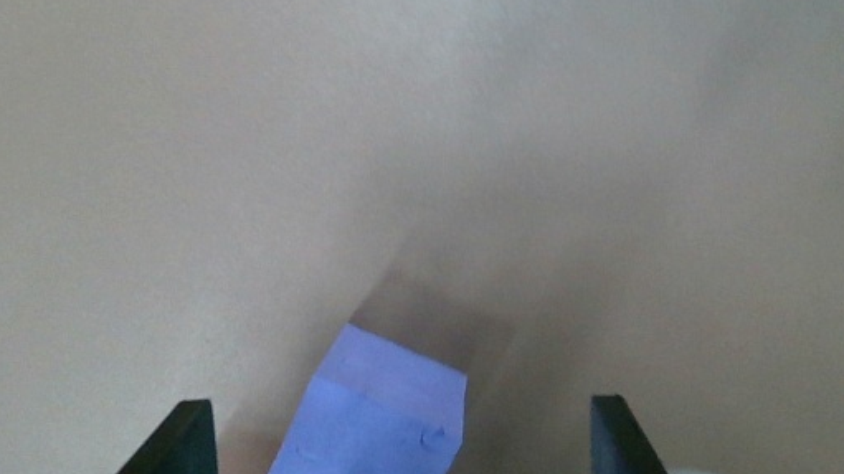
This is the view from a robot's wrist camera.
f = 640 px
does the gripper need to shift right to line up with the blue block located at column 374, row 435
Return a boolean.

false

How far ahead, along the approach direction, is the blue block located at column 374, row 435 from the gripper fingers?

~73 mm

